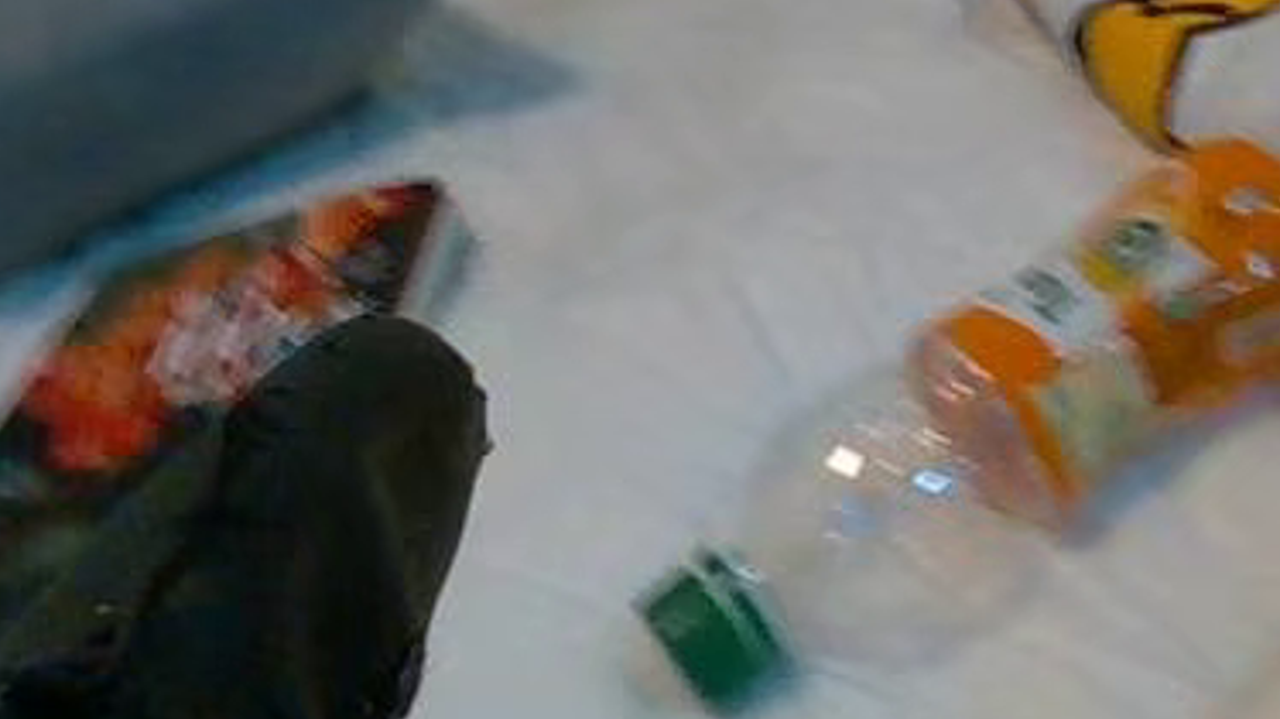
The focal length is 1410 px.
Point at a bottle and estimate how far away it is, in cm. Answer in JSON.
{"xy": [905, 505], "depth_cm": 33.1}
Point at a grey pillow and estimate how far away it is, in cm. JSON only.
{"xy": [39, 1], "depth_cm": 46.1}
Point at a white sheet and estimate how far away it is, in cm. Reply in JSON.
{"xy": [723, 118], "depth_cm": 50.9}
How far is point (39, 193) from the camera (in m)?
0.482
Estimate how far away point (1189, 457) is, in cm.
32.3
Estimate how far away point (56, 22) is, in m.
0.462
